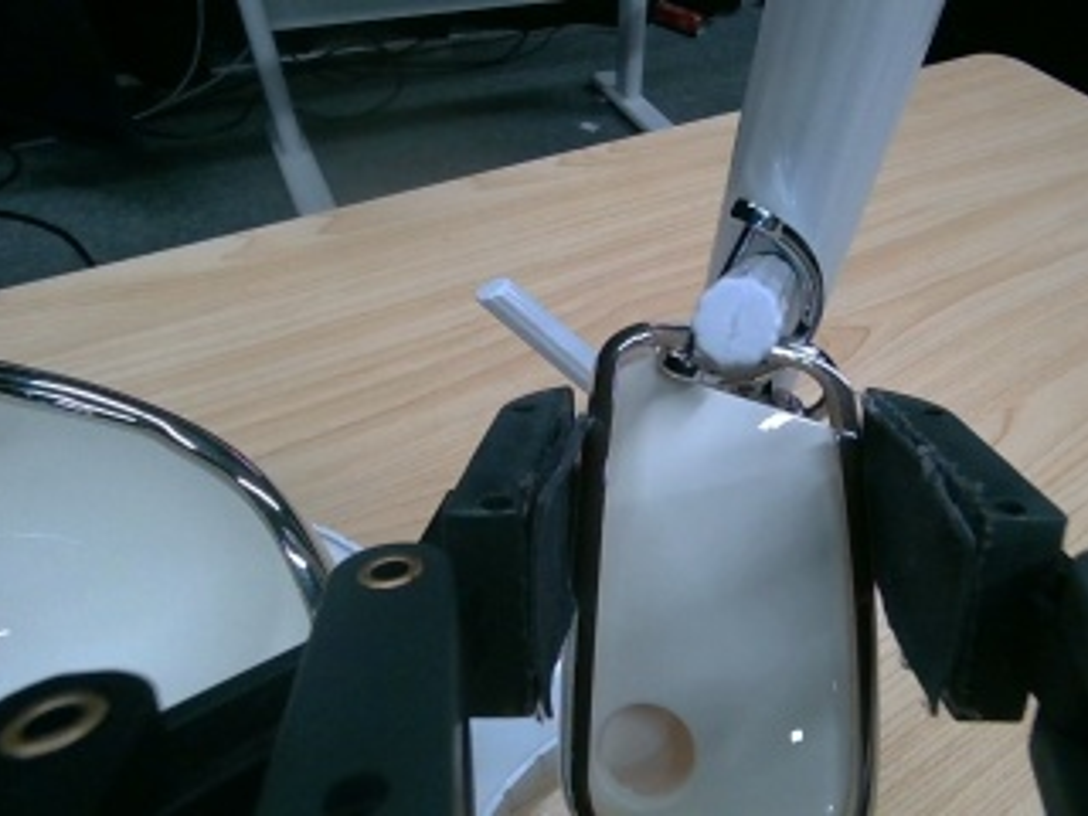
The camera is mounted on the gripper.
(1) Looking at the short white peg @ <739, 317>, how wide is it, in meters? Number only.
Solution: 0.013
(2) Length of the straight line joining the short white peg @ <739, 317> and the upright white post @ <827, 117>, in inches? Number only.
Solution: 0.9
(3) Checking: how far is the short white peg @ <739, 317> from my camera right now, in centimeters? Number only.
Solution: 8.4
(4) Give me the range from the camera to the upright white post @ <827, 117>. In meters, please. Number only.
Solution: 0.073
